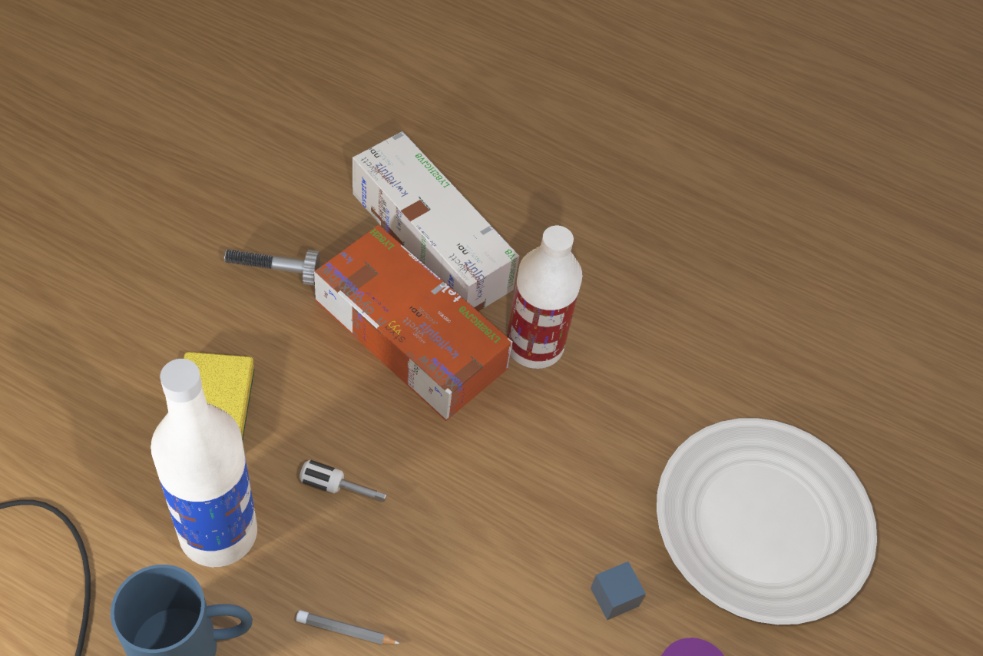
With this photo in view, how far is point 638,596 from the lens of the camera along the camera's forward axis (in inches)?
46.73

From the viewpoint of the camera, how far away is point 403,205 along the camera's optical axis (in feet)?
4.508

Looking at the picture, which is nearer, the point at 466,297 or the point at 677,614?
the point at 677,614

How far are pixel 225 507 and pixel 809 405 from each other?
25.14 inches

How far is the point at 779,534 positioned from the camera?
126.9cm

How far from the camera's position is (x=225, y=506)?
1.103 m

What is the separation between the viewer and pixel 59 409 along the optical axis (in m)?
1.279

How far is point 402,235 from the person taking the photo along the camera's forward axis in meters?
1.401

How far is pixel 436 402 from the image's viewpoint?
129.7 centimetres

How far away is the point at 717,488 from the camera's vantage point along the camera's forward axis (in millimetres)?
1291

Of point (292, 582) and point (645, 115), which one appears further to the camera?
point (645, 115)

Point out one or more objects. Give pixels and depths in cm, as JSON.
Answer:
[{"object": "screwdriver", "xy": [333, 480], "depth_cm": 123.7}, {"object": "box", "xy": [412, 321], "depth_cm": 130.4}]

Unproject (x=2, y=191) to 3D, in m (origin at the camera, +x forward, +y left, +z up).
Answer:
(1.420, 0.555, 0.155)

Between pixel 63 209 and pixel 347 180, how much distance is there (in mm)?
322

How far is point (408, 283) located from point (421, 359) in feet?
0.312

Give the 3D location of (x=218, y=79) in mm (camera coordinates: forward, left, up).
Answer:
(1539, 336, 306)

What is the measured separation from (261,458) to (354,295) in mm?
194

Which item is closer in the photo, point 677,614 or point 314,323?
point 677,614
